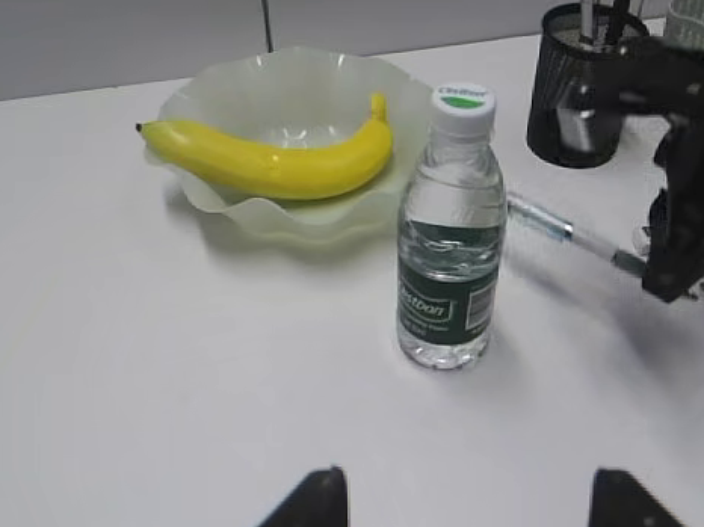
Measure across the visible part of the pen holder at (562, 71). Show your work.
Real size ≈ 11.6 cm
Edges: (573, 167), (581, 16)
Size in pixels = √((581 - 573)² + (167 - 16)²) = 151 px
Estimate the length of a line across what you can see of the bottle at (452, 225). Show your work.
Real size ≈ 5.4 cm
Edges: (400, 219), (503, 232)
Size in pixels = √((503 - 400)² + (232 - 219)²) = 104 px
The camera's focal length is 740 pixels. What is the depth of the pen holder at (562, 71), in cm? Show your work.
Depth = focal length · real size / size in pixels = 740 · 11.6 / 151 = 56.8 cm
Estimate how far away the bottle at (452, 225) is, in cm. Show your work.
Depth = focal length · real size / size in pixels = 740 · 5.4 / 104 = 38.4 cm
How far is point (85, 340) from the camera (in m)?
0.453
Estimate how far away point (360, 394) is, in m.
0.437
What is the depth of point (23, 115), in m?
0.611
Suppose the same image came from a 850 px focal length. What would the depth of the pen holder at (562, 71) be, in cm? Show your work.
Depth = focal length · real size / size in pixels = 850 · 11.6 / 151 = 65.3 cm
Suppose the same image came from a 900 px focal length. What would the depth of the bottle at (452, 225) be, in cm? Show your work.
Depth = focal length · real size / size in pixels = 900 · 5.4 / 104 = 46.7 cm
